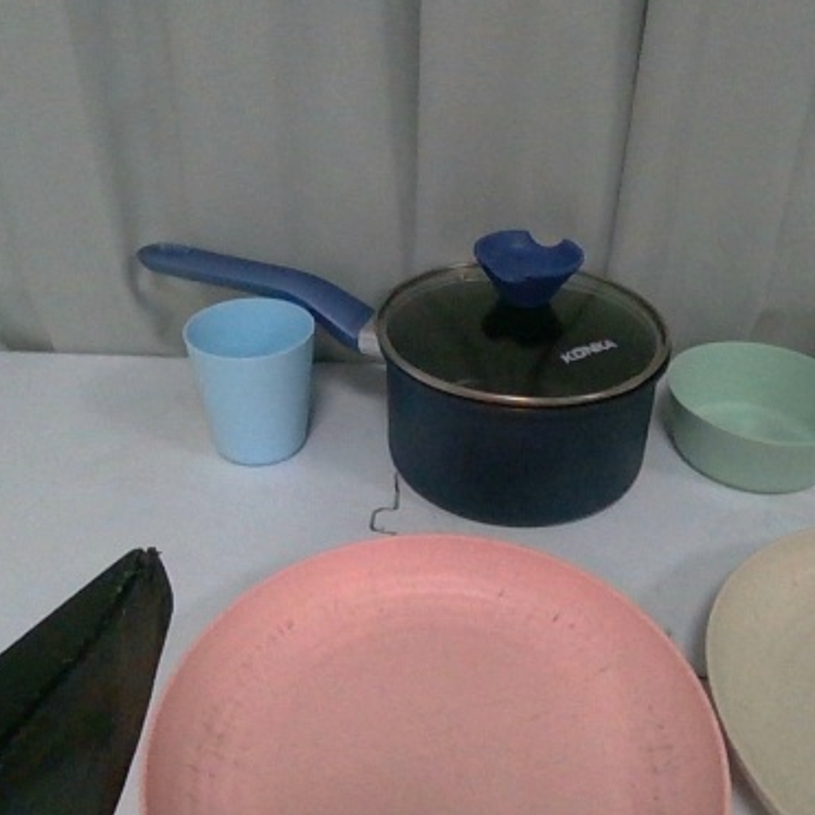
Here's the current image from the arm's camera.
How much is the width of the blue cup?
2.6 in
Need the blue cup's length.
4.0 in
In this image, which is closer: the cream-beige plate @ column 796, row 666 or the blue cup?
the cream-beige plate
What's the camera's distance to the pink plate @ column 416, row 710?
15.2 in
